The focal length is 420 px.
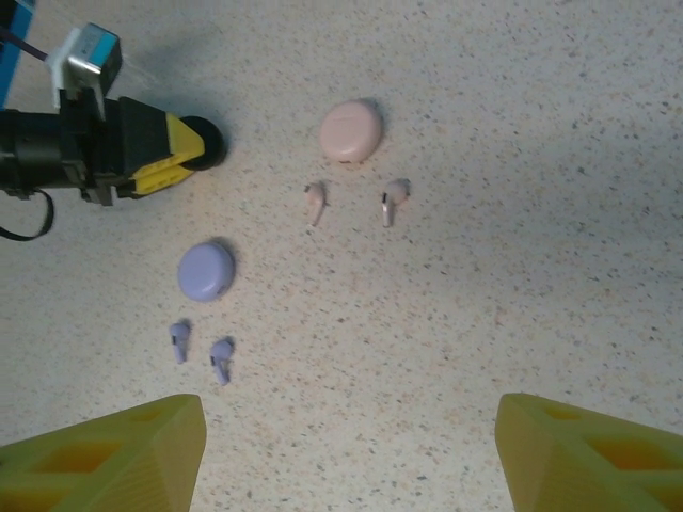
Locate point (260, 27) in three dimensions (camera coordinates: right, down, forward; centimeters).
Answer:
(-8.1, -22.9, 40.8)

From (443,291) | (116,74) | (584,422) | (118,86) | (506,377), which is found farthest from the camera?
(118,86)

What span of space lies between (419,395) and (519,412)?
187mm

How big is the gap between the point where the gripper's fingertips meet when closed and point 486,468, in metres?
0.183

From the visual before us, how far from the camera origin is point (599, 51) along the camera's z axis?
10.58 inches

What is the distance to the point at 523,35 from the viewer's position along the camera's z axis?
0.293m

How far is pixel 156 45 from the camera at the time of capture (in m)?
0.474

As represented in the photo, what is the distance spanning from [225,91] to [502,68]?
255mm

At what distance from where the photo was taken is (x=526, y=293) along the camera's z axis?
25.0cm

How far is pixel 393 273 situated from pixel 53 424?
35.0cm

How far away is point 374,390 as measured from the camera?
0.892 feet

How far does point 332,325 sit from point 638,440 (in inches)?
9.23

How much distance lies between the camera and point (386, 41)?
34.1 cm

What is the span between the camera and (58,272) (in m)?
0.441

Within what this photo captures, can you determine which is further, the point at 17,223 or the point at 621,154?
the point at 17,223

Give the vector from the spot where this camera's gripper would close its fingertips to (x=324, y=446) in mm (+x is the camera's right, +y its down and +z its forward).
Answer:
(-13, 89, 183)

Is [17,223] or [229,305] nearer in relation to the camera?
[229,305]

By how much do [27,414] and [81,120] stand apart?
0.992 feet

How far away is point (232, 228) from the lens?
0.357 metres

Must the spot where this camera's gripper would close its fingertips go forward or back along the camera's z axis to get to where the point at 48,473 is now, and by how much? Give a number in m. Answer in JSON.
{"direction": "back", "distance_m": 0.030}

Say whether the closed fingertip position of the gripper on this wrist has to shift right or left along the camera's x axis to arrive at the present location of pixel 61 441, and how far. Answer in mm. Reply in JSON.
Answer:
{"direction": "left", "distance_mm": 49}

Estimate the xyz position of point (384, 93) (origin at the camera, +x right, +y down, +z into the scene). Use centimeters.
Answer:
(3.3, -13.2, 32.9)

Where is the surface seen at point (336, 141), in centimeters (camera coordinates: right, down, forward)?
(-0.5, -8.9, 31.3)

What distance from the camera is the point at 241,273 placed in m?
0.340

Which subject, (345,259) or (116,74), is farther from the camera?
(116,74)

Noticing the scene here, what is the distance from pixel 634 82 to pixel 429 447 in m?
0.256

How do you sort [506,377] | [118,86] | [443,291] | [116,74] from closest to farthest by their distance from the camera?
1. [506,377]
2. [443,291]
3. [116,74]
4. [118,86]
